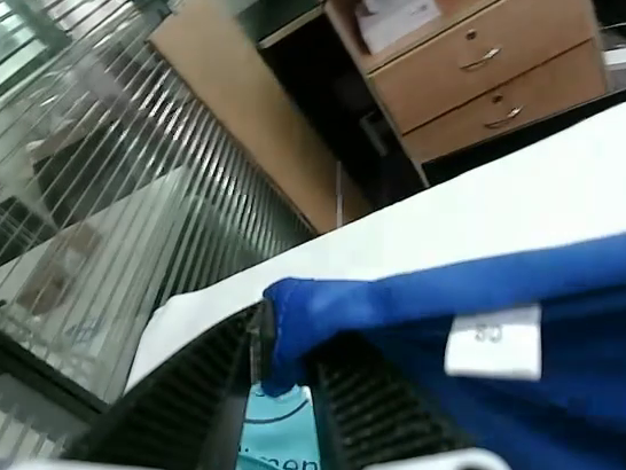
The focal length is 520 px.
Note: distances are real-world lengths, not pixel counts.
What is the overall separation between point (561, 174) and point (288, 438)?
14.67 inches

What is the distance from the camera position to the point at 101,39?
1.098m

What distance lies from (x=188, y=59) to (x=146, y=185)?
1.400 ft

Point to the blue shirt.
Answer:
[540,289]

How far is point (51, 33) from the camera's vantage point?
98.1 cm

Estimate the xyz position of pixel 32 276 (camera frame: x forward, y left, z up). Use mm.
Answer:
(764, 413, -62)

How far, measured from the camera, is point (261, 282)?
68.8 centimetres

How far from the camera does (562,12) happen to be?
1287 millimetres

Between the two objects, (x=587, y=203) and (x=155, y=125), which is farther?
(x=155, y=125)

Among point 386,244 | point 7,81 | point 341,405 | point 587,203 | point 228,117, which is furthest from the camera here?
point 228,117

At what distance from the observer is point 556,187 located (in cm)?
52.2

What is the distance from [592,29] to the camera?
1.312 m

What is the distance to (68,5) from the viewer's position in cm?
104.4

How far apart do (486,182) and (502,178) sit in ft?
0.058

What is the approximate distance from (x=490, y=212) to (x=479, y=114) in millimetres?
1066

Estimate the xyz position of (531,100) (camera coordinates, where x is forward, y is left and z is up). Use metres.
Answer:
(1.466, -0.615, 0.380)

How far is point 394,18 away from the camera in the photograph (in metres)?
1.461

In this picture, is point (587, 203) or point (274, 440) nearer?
point (274, 440)

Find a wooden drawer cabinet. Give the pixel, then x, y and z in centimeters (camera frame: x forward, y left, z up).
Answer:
(483, 49), at (138.8, -45.5, 49.4)
